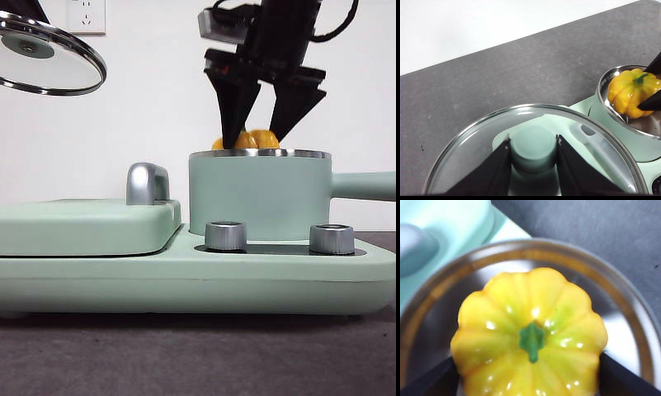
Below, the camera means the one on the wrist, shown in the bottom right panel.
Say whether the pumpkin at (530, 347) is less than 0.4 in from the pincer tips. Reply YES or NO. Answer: NO
